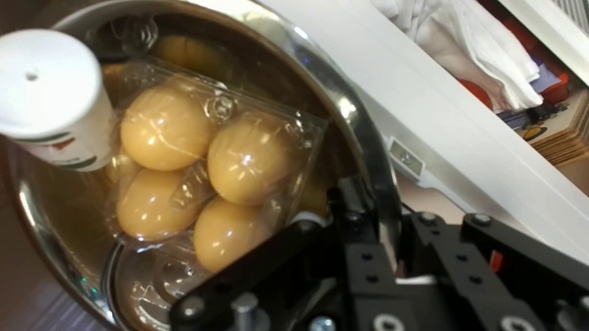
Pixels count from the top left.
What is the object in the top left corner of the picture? A white container with a round top
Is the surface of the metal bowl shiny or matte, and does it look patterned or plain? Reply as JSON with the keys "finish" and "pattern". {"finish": "shiny", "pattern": "plain"}
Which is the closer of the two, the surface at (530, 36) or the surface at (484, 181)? the surface at (484, 181)
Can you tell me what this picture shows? A black robotic gripper reaches toward a shiny metal bowl holding a clear plastic pack of brown eggs and a white container, with a white drawer or shelf edge and some white cloth nearby.
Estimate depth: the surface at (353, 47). around 6.6in
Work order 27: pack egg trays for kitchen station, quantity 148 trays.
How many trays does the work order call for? 148 trays
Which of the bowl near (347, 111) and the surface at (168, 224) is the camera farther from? the surface at (168, 224)
